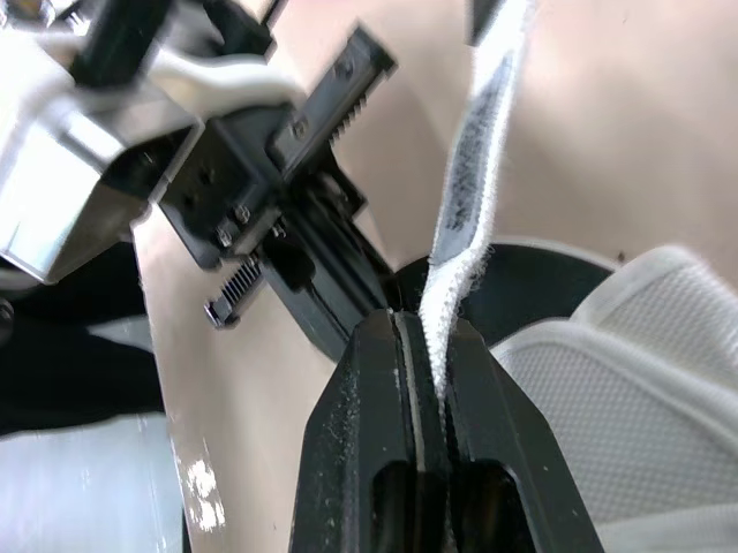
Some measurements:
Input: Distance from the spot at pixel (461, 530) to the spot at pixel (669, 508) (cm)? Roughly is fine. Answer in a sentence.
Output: The distance separating the spot at pixel (669, 508) and the spot at pixel (461, 530) is roughly 8 cm.
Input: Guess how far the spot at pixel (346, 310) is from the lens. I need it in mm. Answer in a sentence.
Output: The estimated depth of the spot at pixel (346, 310) from the camera is 136 mm.
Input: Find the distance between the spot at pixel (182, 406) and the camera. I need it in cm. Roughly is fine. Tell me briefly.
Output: The spot at pixel (182, 406) sits 24 cm from the camera.
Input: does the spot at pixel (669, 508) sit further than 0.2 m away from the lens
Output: No
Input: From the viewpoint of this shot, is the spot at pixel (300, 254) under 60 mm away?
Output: No
